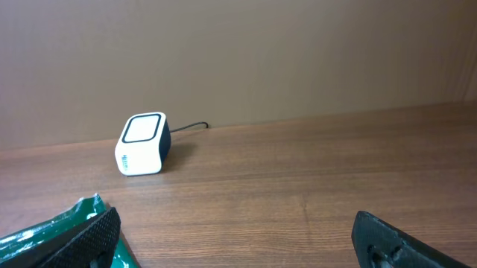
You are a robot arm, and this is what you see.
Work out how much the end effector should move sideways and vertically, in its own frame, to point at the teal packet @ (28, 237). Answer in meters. Move 0.288 m left and 0.198 m down.
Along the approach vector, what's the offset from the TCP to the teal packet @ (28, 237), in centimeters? About 16.7 cm, forward only.
